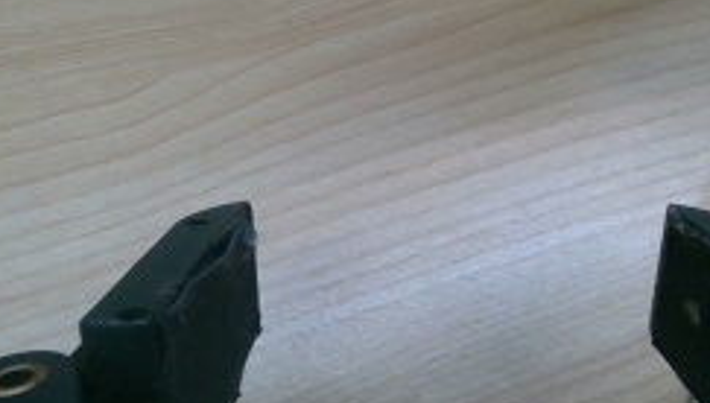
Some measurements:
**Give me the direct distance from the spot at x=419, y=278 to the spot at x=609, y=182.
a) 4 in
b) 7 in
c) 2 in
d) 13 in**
c)

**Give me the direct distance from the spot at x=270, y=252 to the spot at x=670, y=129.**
4 in

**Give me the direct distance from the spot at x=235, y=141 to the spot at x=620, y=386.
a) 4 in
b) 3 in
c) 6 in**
a)

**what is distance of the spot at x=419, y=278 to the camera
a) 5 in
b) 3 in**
a)

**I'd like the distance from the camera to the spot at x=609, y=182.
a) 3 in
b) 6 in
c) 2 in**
b)

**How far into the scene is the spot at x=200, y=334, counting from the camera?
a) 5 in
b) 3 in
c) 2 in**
b)

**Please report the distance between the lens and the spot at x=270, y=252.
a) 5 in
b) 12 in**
a)

